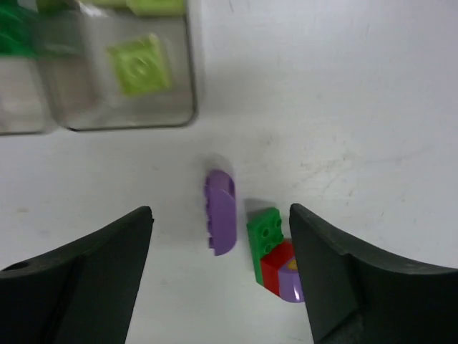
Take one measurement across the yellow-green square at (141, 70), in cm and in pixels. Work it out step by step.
Actual span ≈ 3.4 cm
Edges: (132, 41), (149, 93)
Span in the image = √((149 - 132)² + (93 - 41)²) = 55 px
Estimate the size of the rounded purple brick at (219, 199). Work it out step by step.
Actual span ≈ 6.9 cm
Edges: (217, 169), (224, 253)
Span in the image = √((224 - 217)² + (253 - 169)²) = 84 px
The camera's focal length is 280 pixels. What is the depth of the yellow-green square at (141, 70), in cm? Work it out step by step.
Distance = focal length · actual span / span in the image = 280 · 3.4 / 55 = 17.3 cm
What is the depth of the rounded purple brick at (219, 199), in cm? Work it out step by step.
Distance = focal length · actual span / span in the image = 280 · 6.9 / 84 = 23.0 cm
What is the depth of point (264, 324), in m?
0.310
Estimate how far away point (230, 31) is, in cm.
19.6
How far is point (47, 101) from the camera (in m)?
0.214
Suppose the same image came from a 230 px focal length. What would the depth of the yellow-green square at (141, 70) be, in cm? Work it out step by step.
Distance = focal length · actual span / span in the image = 230 · 3.4 / 55 = 14.2 cm
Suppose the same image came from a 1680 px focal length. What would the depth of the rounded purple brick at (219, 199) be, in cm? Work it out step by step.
Distance = focal length · actual span / span in the image = 1680 · 6.9 / 84 = 138.0 cm
